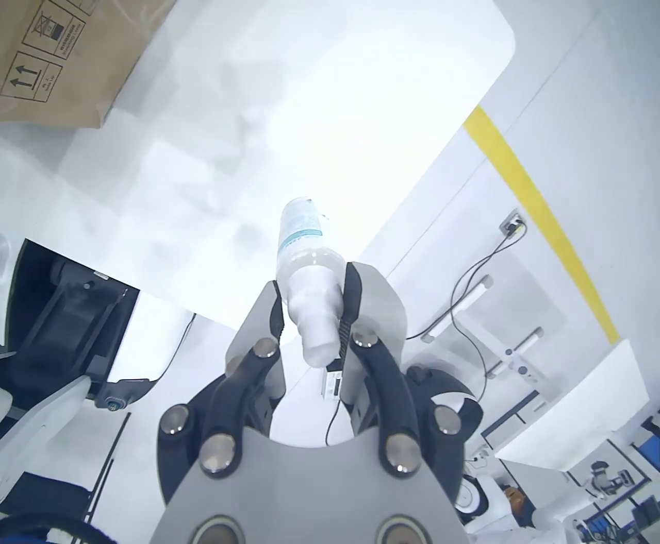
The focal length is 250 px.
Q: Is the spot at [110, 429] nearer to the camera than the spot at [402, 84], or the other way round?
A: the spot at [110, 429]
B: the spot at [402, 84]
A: B: the spot at [402, 84]
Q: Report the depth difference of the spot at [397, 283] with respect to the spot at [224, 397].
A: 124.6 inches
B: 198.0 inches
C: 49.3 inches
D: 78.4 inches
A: C: 49.3 inches
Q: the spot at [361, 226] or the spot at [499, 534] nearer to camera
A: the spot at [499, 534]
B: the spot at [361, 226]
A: B: the spot at [361, 226]
